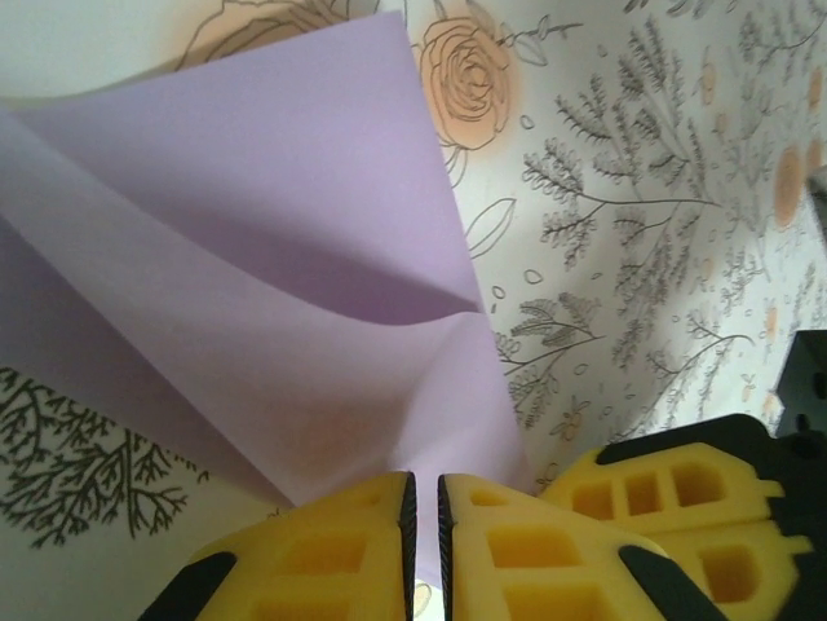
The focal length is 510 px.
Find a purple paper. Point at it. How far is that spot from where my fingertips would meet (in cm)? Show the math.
Where the fingertips would meet: at (427, 495), depth ≈ 9.4 cm
Purple paper: at (242, 219), depth ≈ 8.0 cm
Forward = object depth − fingertip depth = 8.0 − 9.4 = -1.4 cm
Right of the fingertips ≈ -3.0 cm
Down from the fingertips ≈ -4.9 cm
Total distance = √(forward² + right² + down²) = √((-1.4)² + (-3.0)² + (-4.9)²) = 5.9 cm
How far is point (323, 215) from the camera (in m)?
0.09
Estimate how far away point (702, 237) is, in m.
0.19
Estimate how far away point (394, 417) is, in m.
0.11
